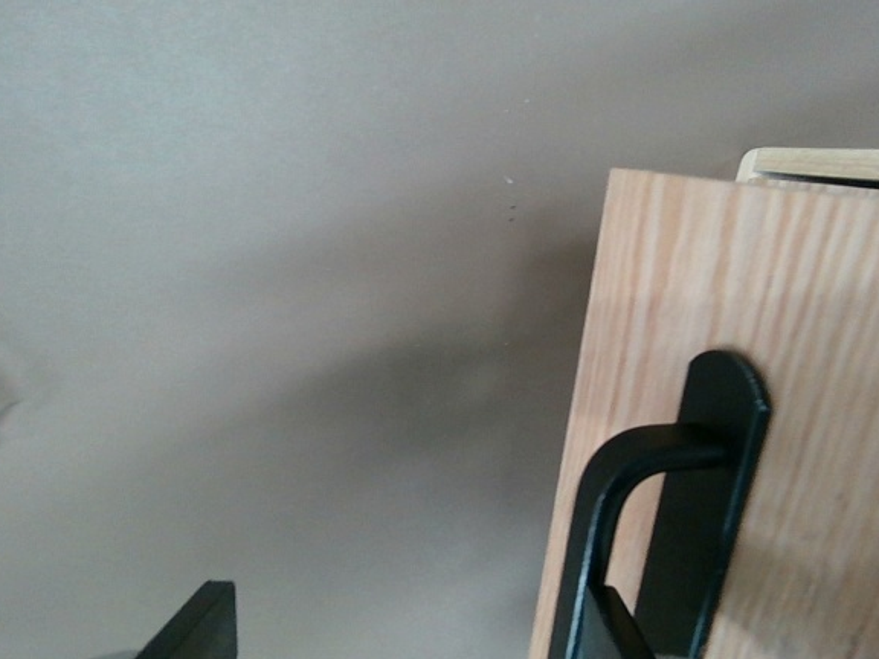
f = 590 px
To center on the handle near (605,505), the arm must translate right.
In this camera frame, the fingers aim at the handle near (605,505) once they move up.
